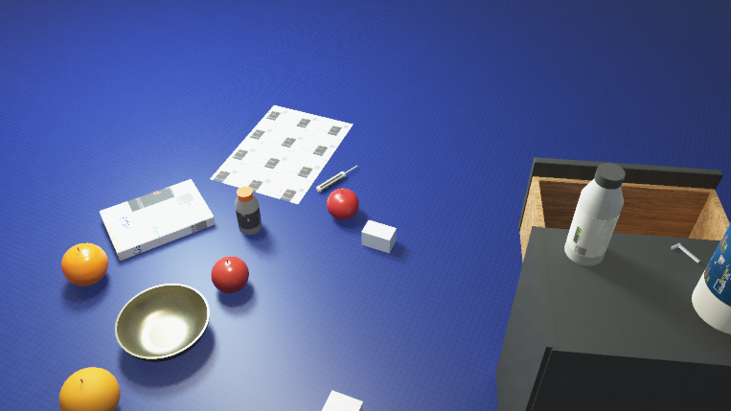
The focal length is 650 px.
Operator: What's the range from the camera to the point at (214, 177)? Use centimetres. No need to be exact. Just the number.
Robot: 141
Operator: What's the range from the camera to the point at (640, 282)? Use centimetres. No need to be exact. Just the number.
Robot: 77
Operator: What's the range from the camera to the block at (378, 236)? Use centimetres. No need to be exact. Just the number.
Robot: 123
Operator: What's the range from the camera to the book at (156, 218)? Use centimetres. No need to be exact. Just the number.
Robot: 129
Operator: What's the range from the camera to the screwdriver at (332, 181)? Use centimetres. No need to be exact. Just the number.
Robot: 138
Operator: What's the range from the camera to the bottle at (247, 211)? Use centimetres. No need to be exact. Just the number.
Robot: 124
